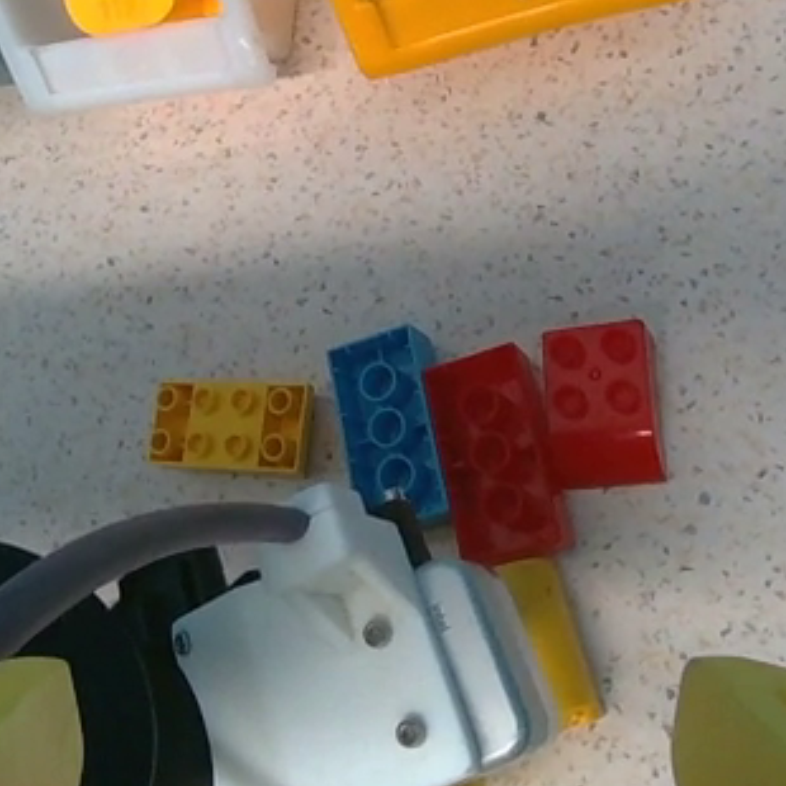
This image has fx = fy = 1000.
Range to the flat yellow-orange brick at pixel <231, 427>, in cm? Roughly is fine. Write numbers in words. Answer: Thirty-five centimetres.
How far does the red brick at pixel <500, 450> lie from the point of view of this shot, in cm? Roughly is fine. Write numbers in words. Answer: Thirty-one centimetres.
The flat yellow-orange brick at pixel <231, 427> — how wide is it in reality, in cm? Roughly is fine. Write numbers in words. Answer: Three centimetres.
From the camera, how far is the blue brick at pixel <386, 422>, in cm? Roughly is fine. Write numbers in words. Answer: Thirty-three centimetres.
